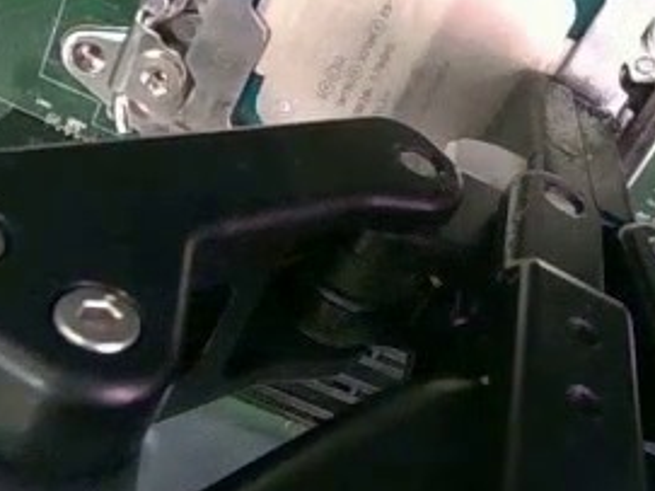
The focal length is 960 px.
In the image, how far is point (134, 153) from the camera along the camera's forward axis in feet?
0.311

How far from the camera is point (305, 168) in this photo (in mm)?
104

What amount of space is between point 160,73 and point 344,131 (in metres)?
0.060

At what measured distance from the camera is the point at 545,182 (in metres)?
0.123

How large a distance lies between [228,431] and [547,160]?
0.341 feet

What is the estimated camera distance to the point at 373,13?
5.78 inches

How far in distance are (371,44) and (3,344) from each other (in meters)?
0.091

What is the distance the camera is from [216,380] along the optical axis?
0.347 ft

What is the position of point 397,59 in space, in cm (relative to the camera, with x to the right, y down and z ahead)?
(1.1, -2.9, 15.0)

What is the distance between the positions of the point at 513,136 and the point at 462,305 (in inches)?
1.61

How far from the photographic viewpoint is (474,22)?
144 mm

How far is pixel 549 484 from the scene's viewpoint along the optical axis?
0.073 metres

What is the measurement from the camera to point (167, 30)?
15.9cm

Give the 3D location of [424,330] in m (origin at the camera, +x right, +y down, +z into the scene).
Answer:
(0.012, 0.010, 0.117)

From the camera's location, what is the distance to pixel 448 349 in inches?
4.37

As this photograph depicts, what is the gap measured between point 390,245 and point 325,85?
0.173 feet

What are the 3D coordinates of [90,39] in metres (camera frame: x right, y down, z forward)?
(-0.039, -0.034, 0.166)

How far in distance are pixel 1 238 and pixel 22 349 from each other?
1.2 cm
